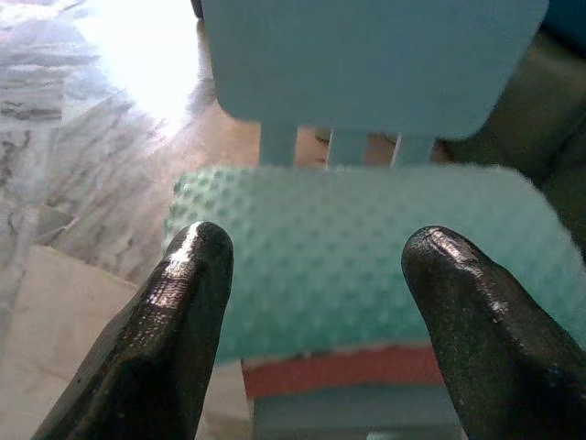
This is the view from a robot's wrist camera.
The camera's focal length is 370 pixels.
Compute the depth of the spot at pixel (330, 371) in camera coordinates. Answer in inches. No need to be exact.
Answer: It's about 14 in away.
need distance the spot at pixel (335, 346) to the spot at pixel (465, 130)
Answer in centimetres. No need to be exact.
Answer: Approximately 34 cm.
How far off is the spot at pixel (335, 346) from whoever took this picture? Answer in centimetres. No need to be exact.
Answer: Estimated at 31 cm.
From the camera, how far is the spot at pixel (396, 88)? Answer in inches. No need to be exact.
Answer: Roughly 18 in.
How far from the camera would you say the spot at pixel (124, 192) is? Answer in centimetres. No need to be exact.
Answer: About 98 cm from the camera.
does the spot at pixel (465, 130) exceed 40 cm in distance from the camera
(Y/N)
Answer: Y
